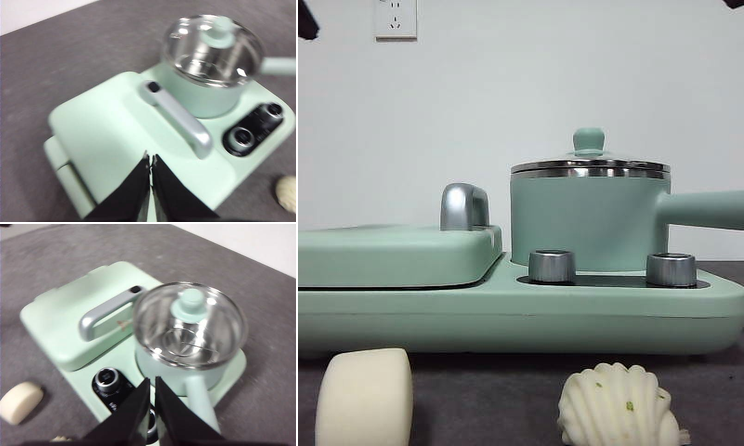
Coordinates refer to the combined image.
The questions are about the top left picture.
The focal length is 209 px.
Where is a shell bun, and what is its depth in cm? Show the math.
Location: (287, 191)
Edges: (285, 176), (285, 209)
Size in the image = 209 - 176 = 33 px
True size: about 5.0 cm
Distance = focal length * true size / size in the image = 209 * 5.0 / 33 = 31.7 cm
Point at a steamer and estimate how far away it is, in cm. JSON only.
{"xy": [208, 99], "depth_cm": 31.7}
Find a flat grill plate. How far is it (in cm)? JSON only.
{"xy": [116, 134], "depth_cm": 30.5}
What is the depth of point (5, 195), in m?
0.337
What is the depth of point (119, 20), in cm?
60.6
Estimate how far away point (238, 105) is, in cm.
38.0
